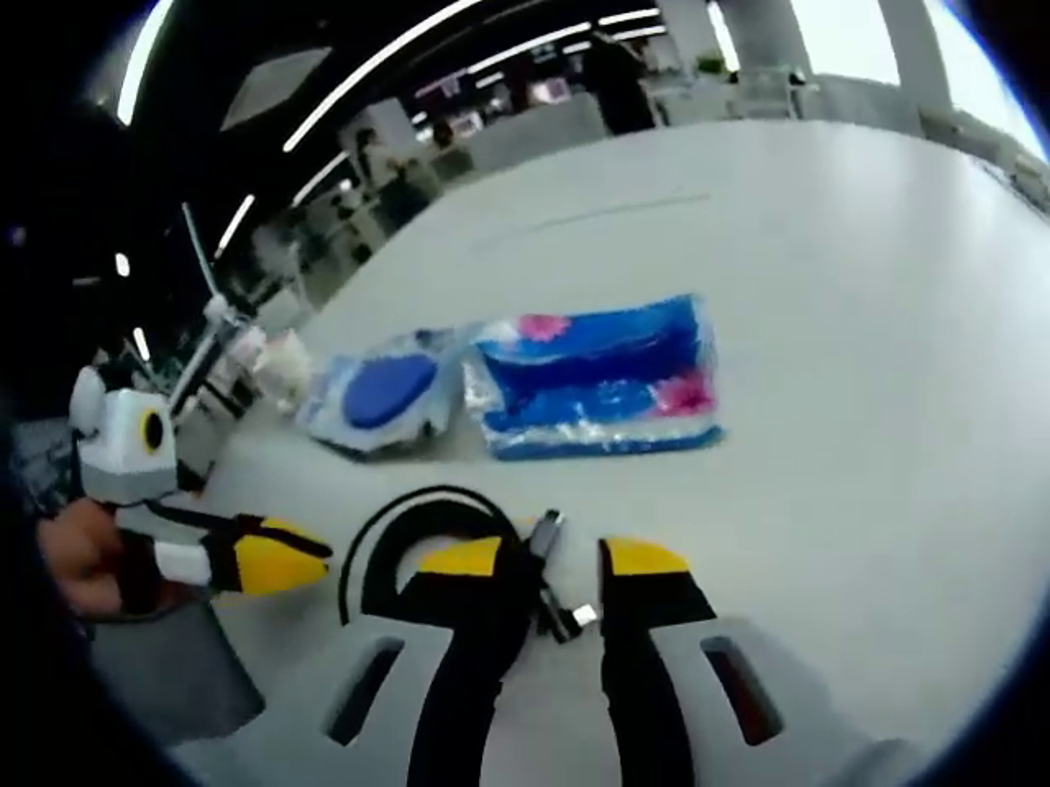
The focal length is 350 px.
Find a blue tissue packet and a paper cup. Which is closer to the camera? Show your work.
Blue tissue packet: pixel (599, 394), depth ≈ 17.9 cm
Paper cup: pixel (287, 364), depth ≈ 28.6 cm
Depths: 17.9 < 28.6
Answer: blue tissue packet
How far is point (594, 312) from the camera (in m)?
0.244
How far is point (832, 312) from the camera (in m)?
0.157
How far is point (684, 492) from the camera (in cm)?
13.6
